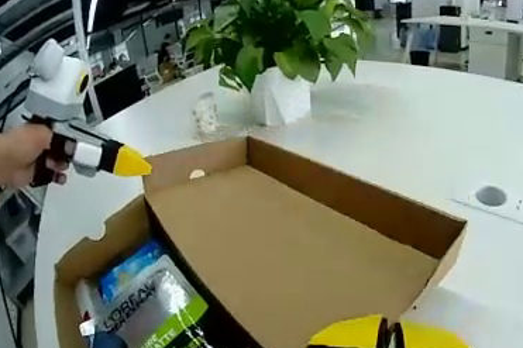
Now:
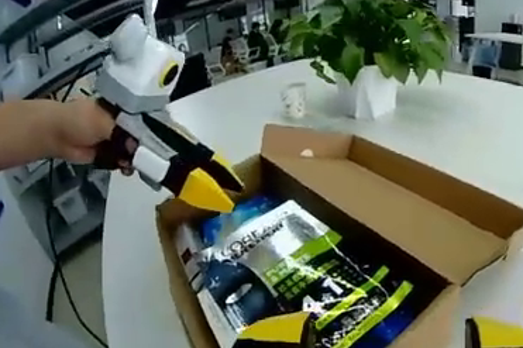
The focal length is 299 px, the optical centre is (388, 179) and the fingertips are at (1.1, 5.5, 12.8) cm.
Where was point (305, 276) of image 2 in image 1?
out of view
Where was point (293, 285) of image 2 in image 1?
out of view
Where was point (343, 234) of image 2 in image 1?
[212, 298]
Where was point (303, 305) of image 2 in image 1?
out of view
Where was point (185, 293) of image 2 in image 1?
out of view
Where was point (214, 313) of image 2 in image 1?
out of view
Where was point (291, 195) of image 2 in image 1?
[172, 242]
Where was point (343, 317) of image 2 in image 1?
out of view
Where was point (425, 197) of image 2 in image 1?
[338, 210]
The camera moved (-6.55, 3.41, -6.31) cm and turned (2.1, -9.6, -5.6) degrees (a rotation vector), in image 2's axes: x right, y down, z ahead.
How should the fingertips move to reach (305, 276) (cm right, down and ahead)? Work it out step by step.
Match in image 1: out of view, so can't triangulate
Estimated depth ≈ 21.2 cm
Right of the camera ≈ -6.3 cm
Down from the camera ≈ 7.4 cm
From the fingertips = (right, down, depth) - fingertips = (-6.3, 7.4, 21.2) - (1.1, 5.5, 12.8) = (-7.4, 1.9, 8.4) cm
Would the fingertips close on that exact spot? no
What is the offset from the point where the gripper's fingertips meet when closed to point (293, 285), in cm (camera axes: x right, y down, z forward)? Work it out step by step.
Match in image 1: out of view, so can't triangulate
Estimated depth ≈ 20.4 cm
Right of the camera ≈ -7.0 cm
Down from the camera ≈ 7.9 cm
From the fingertips = (right, down, depth) - fingertips = (-7.0, 7.9, 20.4) - (1.1, 5.5, 12.8) = (-8.1, 2.4, 7.6) cm
Would the fingertips close on that exact spot? no
